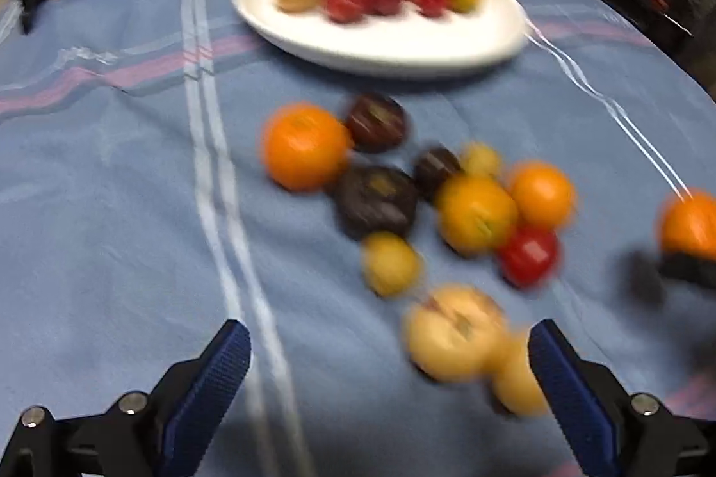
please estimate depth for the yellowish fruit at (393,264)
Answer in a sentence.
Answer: It's 169 mm away.
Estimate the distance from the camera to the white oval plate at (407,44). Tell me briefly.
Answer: Maybe 299 mm.
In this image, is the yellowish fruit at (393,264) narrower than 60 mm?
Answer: Yes.
